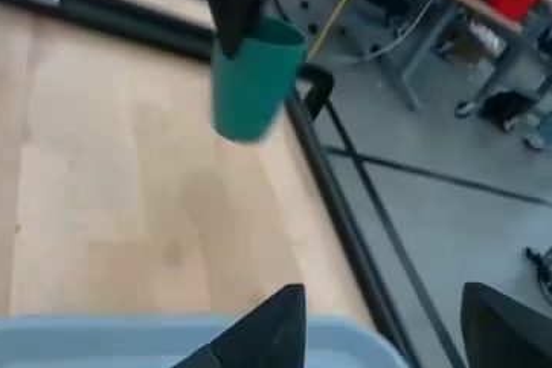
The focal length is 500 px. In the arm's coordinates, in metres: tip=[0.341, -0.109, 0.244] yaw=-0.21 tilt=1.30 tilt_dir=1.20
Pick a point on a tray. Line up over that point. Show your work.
Tray: at (43, 359)
Going straight down, the gripper lands: below the picture
Gap right in the picture ≈ -0.083 m
Gap up in the picture ≈ 0.109 m
Picture right, in the arm's axes = (cos(yaw), sin(yaw)) = (cos(-0.21), sin(-0.21)) = (0.978, -0.208)
Picture up, in the arm's axes = (-sin(yaw), cos(yaw)) = (0.208, 0.978)
Move = gap right × picture right + gap up × picture up = -0.083 × (0.978, -0.208) + 0.109 × (0.208, 0.978) = (-0.059, 0.124) m
New position = tip + move = (0.341, -0.109) + (-0.059, 0.124) = (0.282, 0.015) m
Distance to move = √((-0.059)² + 0.124²) = 0.137 m
Lined up before moving (within 0.02 m)? 0.137 ≥ 0.02, so no
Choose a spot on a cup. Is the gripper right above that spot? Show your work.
Cup: at (256, 75)
Going straight down, the gripper lands: below the picture
Gap right in the picture ≈ -0.027 m
Gap up in the picture ≈ 0.319 m
Picture right, in the arm's axes = (cos(yaw), sin(yaw)) = (cos(-0.21), sin(-0.21)) = (0.978, -0.208)
Picture up, in the arm's axes = (-sin(yaw), cos(yaw)) = (0.208, 0.978)
Move = gap right × picture right + gap up × picture up = -0.027 × (0.978, -0.208) + 0.319 × (0.208, 0.978) = (0.040, 0.318) m
New position = tip + move = (0.341, -0.109) + (0.040, 0.318) = (0.381, 0.209) m
Distance to move = √(0.040² + 0.318²) = 0.321 m
Lined up (within 0.02 m)? 0.321 ≥ 0.02, so no
